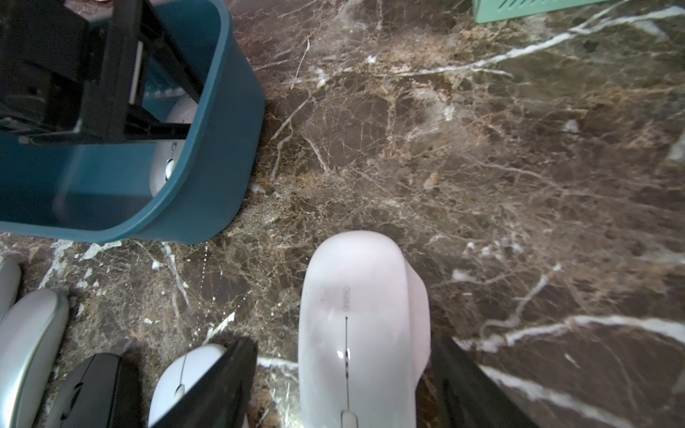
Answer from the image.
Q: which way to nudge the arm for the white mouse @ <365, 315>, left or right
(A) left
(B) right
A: (B)
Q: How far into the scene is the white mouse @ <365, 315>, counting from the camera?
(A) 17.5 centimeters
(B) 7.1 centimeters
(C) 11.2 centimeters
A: (C)
